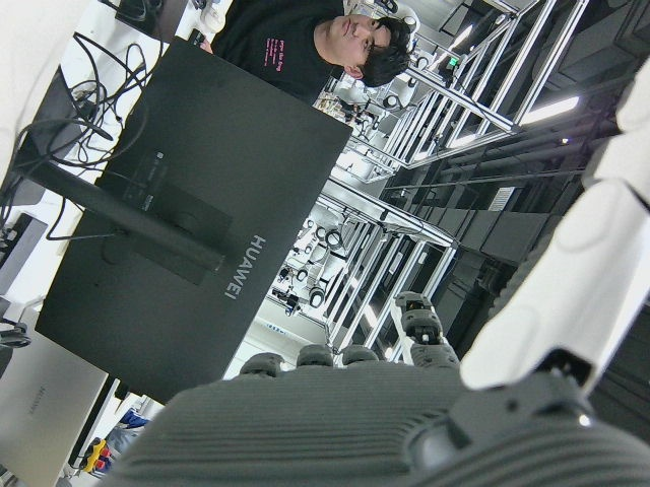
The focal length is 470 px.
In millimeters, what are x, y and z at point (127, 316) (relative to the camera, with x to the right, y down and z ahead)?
(-317, 110, 750)

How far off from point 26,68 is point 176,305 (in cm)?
38.2

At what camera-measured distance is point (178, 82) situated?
73.1 centimetres

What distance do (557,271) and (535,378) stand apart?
0.079 ft

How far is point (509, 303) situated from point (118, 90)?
857mm

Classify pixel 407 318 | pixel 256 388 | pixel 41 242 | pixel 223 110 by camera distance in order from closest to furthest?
pixel 256 388, pixel 407 318, pixel 223 110, pixel 41 242

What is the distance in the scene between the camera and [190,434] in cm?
9.2

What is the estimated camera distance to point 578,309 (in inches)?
3.72

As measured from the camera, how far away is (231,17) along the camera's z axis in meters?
1.455

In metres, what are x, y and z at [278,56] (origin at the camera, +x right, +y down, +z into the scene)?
(-0.149, -0.593, 1.463)

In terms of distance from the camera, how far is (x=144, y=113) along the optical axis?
72.4 centimetres

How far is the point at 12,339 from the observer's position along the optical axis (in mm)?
762

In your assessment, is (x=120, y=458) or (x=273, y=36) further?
(x=273, y=36)

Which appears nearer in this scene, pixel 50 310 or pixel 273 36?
pixel 50 310

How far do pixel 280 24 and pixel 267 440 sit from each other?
1.546 metres

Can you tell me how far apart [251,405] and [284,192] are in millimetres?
634

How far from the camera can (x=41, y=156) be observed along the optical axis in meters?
0.611

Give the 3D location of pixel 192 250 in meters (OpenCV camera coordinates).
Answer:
(-0.186, 0.004, 0.655)

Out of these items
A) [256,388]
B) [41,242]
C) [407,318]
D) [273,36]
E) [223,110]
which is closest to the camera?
[256,388]

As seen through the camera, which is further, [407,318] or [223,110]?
[223,110]

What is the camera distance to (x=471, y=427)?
0.086 metres

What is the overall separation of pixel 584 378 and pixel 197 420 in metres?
0.078

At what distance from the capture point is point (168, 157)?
0.732 m
